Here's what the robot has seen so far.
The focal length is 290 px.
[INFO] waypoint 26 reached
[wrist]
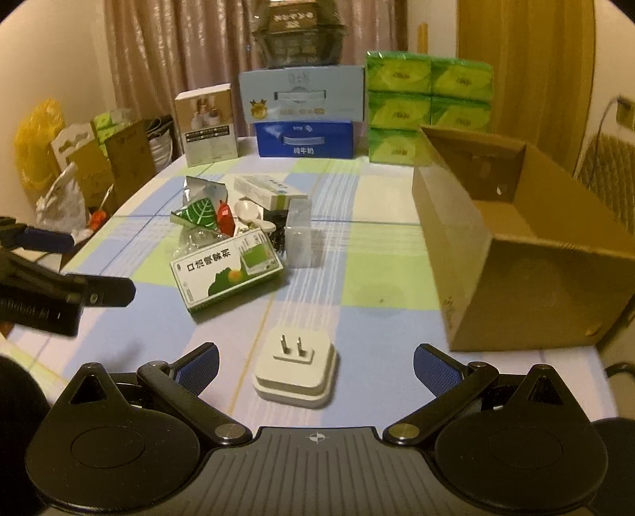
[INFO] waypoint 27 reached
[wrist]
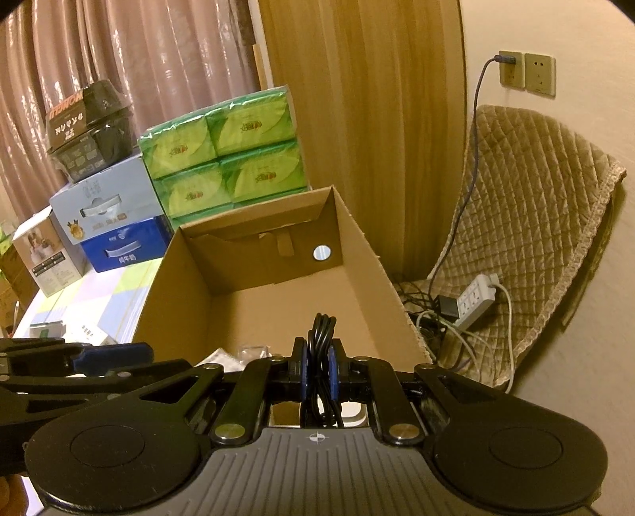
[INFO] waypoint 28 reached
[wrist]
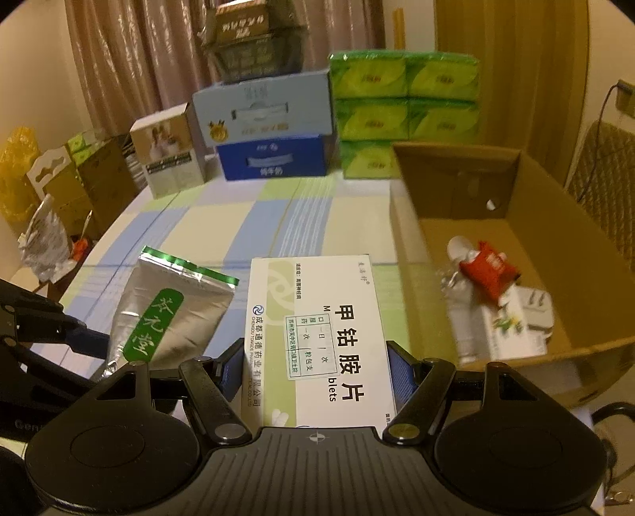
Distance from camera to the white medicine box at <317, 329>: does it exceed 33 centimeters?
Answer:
no
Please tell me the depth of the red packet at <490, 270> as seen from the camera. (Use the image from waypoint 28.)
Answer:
That's 20.4 centimeters.
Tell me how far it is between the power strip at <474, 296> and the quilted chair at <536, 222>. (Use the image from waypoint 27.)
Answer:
They're about 23.0 centimeters apart.
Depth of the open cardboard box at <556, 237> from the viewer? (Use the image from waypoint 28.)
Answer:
It's about 28.6 centimeters away.
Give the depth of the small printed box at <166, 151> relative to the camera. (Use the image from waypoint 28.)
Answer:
About 54.7 centimeters from the camera.
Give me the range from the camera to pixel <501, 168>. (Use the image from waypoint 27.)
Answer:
Around 53.0 centimeters.
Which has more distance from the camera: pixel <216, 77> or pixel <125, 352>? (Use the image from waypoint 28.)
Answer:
The farther one is pixel <216, 77>.
